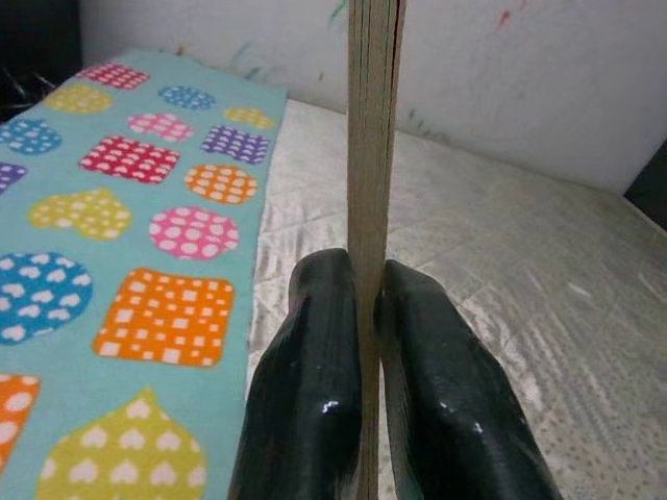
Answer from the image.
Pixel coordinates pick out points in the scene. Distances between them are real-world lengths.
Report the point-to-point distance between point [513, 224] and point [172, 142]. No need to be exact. 79 cm
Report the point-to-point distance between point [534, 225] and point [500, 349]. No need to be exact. 53 cm
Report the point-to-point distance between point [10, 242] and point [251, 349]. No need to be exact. 32 cm
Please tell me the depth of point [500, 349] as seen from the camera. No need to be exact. 63 cm
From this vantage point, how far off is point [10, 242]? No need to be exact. 51 cm
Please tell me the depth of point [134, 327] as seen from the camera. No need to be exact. 47 cm
